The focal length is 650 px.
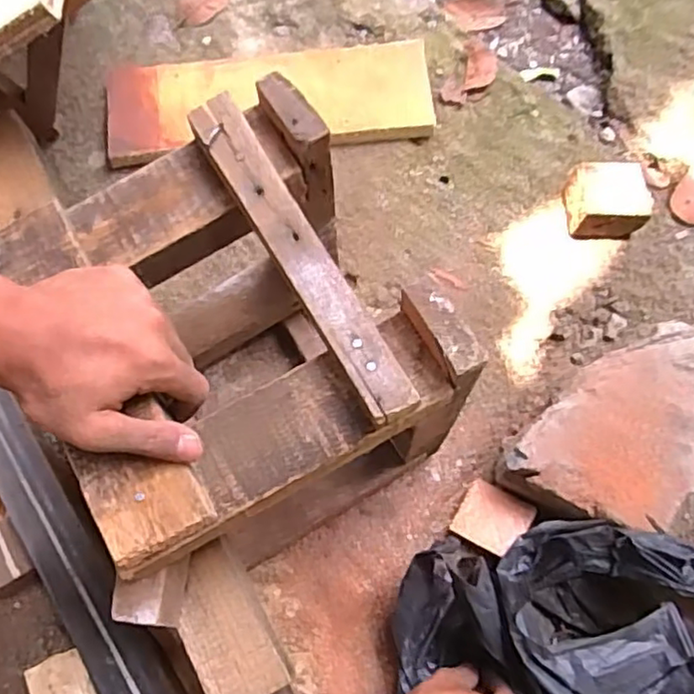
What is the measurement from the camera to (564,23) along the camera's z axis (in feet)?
2.883

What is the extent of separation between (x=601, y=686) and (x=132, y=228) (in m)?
0.459

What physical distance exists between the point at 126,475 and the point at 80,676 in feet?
0.954

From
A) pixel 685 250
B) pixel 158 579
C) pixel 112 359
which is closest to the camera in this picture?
pixel 112 359

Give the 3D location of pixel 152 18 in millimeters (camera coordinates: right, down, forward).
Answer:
(-236, -389, 800)

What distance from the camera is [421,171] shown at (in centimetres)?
73.6

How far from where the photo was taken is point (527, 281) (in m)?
0.693

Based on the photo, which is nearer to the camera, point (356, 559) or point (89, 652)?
point (89, 652)

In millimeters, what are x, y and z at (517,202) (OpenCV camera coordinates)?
(177, -149, 726)

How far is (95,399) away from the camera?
0.327 metres

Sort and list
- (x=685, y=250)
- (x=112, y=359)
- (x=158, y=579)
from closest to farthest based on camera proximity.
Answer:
(x=112, y=359) < (x=158, y=579) < (x=685, y=250)

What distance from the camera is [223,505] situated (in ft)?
1.177

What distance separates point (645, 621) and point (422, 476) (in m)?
0.213

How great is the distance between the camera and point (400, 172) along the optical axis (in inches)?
28.86

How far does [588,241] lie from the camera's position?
70.9 centimetres

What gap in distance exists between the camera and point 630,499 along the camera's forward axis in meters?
0.542

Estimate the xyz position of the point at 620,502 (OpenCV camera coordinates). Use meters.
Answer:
(0.222, 0.129, 0.543)

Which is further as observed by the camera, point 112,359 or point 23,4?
point 23,4

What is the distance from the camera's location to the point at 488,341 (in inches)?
26.33

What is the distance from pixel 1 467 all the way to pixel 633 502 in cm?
55.7

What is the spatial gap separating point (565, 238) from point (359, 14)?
14.45 inches

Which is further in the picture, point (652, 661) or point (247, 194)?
point (652, 661)

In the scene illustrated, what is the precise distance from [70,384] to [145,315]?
0.186 feet
